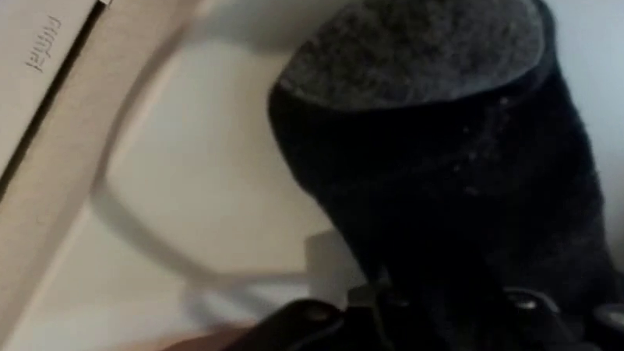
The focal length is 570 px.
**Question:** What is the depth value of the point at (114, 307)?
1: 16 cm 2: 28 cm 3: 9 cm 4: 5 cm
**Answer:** 1

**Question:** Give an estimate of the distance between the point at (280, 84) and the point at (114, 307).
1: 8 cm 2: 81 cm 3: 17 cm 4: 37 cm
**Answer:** 1

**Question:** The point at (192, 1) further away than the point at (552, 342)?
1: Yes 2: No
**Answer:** 1

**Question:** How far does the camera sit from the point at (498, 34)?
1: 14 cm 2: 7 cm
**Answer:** 1

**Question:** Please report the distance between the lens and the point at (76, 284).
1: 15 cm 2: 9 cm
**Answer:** 1

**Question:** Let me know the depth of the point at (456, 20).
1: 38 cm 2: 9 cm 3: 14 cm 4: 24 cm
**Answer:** 3

